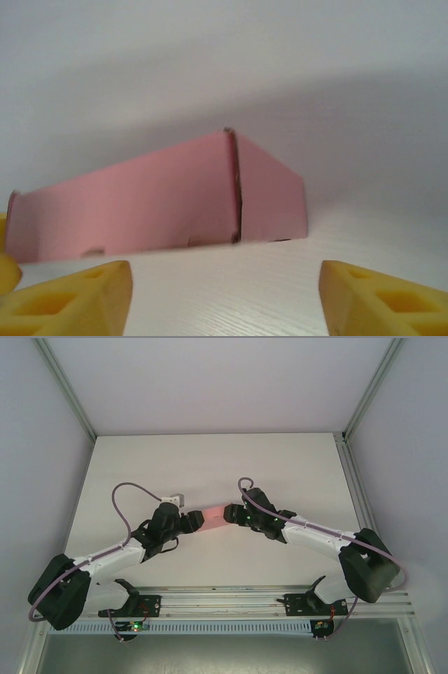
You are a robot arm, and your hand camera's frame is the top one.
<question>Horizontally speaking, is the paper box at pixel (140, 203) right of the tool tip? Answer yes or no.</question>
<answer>no</answer>
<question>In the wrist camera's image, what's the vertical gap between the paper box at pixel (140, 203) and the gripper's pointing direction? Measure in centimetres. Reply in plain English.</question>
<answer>Moving 1.6 centimetres up aligns it.</answer>
